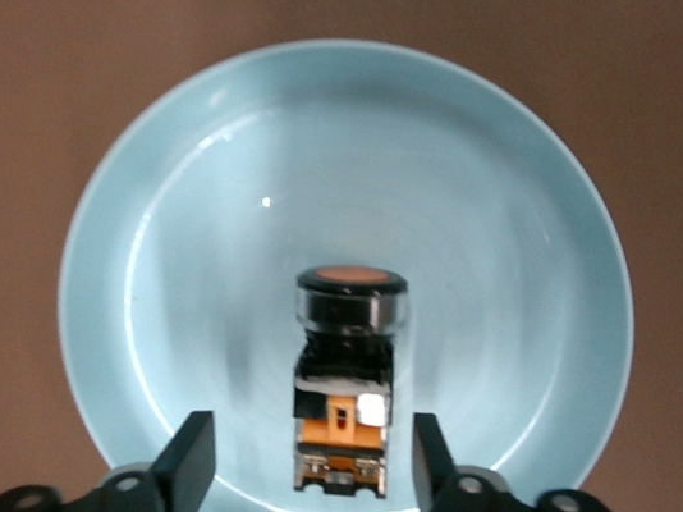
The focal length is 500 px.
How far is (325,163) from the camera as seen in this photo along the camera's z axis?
16.2 centimetres

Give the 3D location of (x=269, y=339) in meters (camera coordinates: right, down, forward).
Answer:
(-0.026, 0.030, 0.176)

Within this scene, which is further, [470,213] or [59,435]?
[59,435]

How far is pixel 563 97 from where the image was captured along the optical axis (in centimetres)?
16.0

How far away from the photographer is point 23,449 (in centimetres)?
20.4

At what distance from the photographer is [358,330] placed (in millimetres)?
144

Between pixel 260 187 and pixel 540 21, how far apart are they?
4.11 inches

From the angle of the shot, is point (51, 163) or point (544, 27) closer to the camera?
point (544, 27)

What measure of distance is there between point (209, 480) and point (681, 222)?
6.85 inches

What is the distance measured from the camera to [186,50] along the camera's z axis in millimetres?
170

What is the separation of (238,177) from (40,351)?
11.0cm

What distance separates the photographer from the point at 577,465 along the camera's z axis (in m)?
0.16

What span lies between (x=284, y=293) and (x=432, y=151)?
6.9 cm

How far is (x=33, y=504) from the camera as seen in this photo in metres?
0.10

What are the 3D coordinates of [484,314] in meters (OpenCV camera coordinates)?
(0.048, 0.020, 0.167)

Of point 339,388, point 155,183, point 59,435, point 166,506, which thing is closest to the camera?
point 166,506

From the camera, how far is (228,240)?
6.76 inches

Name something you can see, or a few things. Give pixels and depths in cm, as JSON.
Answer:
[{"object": "plate", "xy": [186, 208], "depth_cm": 17.0}, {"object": "switch", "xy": [349, 360], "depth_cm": 14.6}]
